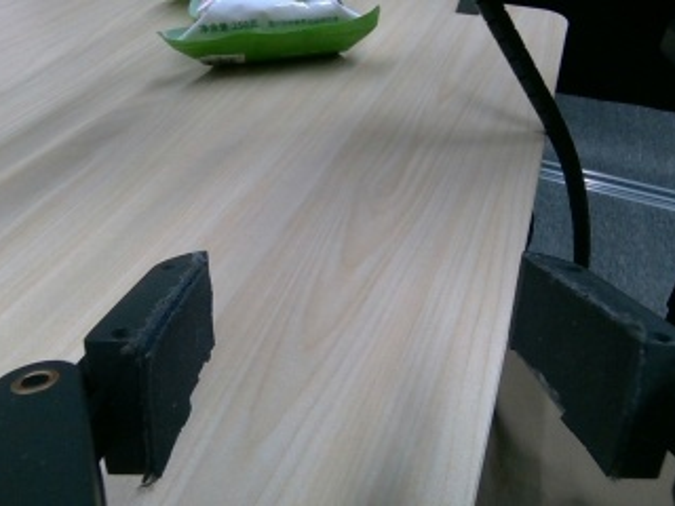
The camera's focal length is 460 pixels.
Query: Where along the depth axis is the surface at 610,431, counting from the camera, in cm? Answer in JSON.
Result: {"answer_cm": 7.4}
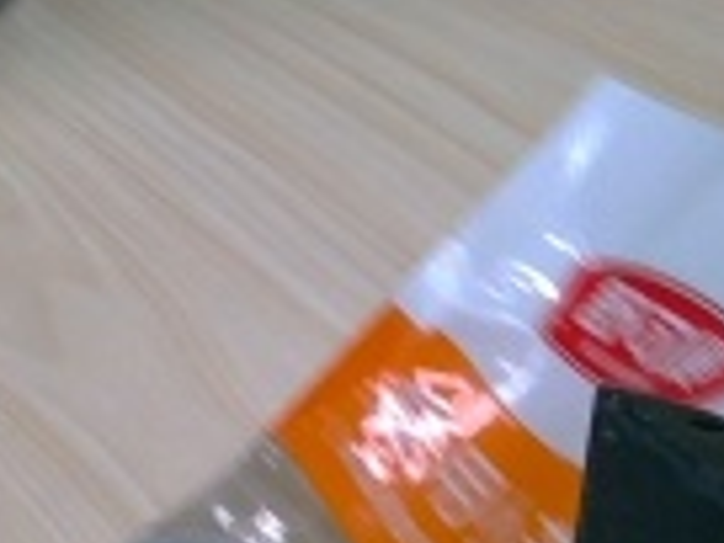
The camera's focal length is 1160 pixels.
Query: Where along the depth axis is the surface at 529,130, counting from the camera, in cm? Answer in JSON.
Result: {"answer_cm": 31.5}
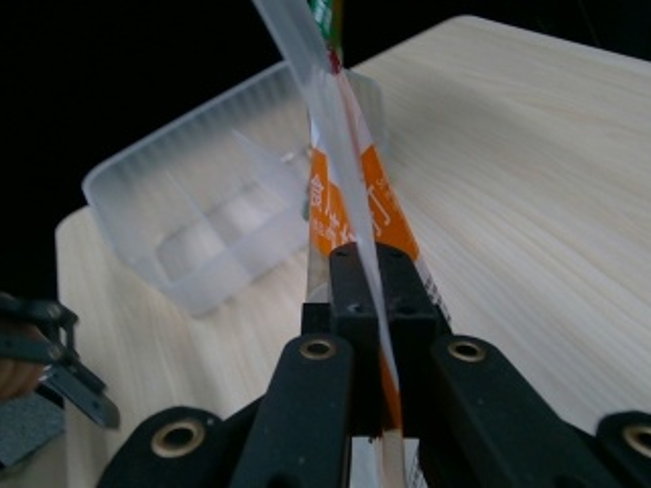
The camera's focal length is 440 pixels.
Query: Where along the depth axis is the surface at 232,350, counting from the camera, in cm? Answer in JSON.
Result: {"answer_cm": 32.4}
